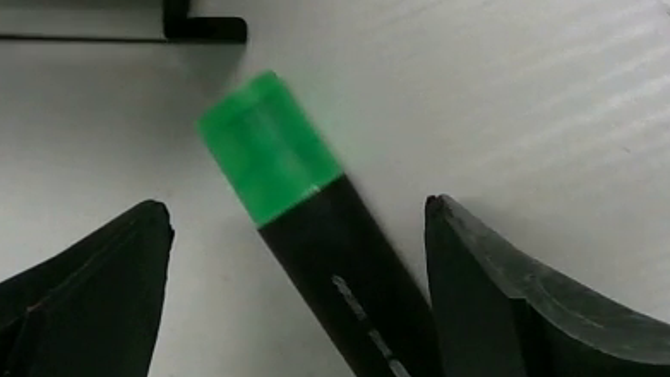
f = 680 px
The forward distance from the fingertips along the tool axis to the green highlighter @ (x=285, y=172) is 2 centimeters.
